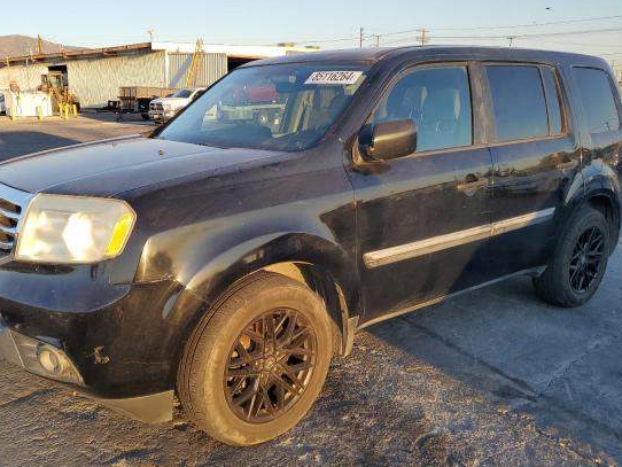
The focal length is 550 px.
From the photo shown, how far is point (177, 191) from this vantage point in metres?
2.25

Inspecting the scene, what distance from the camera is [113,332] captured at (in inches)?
82.1

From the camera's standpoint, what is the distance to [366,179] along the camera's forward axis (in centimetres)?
281

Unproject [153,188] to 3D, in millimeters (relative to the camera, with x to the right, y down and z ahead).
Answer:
(-644, -183, 2230)

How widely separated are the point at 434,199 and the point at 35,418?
7.81ft

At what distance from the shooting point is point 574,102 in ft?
13.5

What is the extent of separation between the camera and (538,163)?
373cm

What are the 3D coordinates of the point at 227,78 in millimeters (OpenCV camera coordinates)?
(-614, -1142, 4056)

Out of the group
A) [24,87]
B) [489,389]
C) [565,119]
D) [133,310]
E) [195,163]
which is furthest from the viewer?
[24,87]

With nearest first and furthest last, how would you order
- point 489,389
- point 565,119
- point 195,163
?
point 195,163, point 489,389, point 565,119

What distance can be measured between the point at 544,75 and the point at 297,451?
121 inches

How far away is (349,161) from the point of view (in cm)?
278

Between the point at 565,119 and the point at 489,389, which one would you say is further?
the point at 565,119

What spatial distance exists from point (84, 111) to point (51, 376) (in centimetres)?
4389

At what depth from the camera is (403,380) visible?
3.21 m

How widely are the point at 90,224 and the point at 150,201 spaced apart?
25 centimetres

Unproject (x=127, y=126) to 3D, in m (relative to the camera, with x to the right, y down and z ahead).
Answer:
(-8.46, -4.93, 25.23)

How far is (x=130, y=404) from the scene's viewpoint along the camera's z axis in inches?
87.7

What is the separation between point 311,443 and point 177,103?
1003 inches

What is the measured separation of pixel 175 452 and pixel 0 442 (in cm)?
82

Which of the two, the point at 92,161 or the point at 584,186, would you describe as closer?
the point at 92,161

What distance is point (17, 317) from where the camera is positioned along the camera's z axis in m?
2.16
